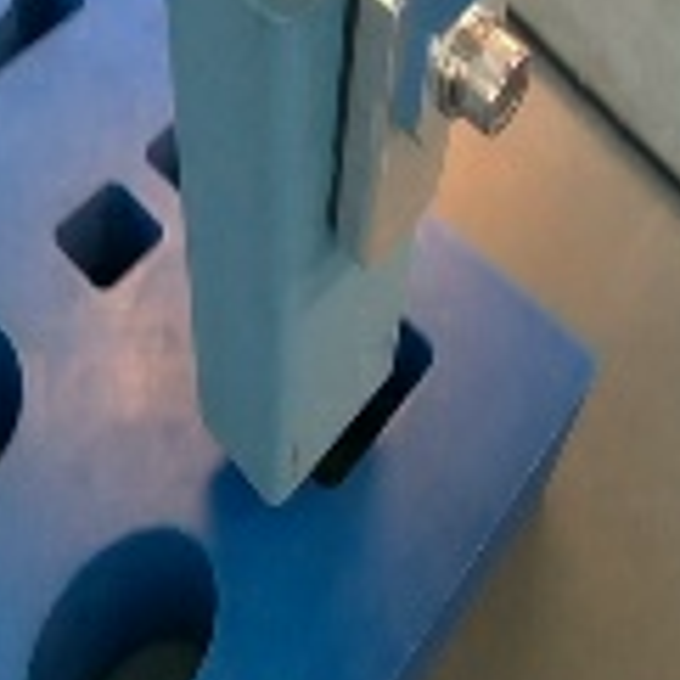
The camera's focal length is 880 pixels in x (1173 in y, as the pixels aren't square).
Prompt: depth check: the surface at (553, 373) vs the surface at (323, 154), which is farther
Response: The surface at (553, 373)

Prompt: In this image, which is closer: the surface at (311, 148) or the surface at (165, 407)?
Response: The surface at (311, 148)

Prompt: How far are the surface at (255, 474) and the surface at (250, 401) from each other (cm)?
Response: 1.9 centimetres

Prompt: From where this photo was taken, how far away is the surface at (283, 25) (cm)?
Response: 10.7 centimetres

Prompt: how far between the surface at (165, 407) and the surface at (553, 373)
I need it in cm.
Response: 9.5 centimetres

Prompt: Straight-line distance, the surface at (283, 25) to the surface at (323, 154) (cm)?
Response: 2.4 centimetres

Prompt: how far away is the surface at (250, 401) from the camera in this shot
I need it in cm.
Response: 17.1 centimetres

